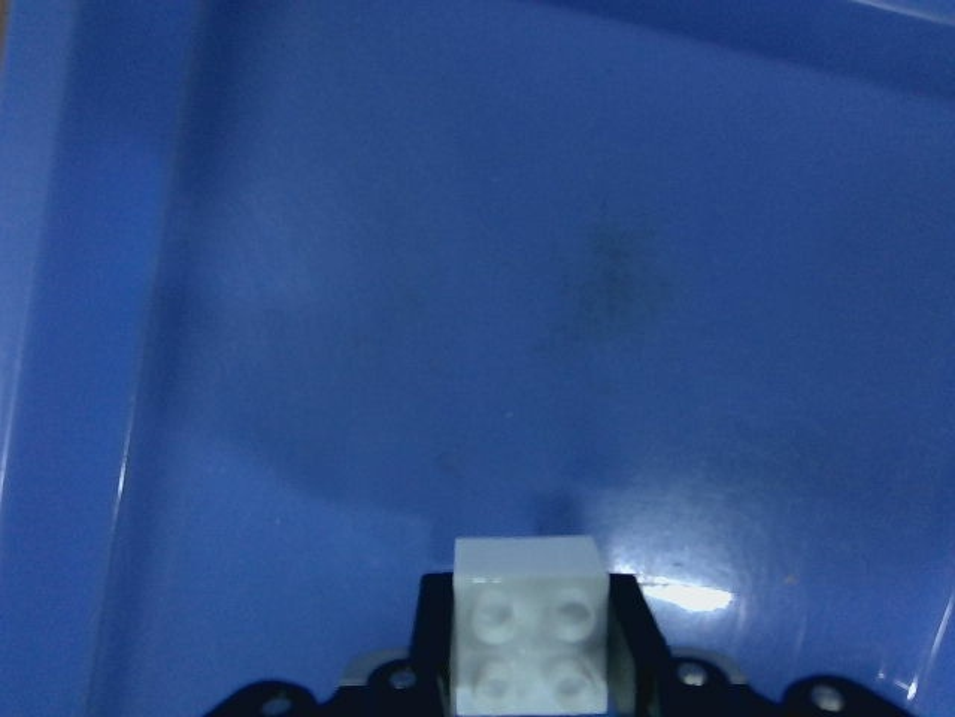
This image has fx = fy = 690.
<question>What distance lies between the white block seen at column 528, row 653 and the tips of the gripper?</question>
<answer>Distance is 0.8 inches.</answer>
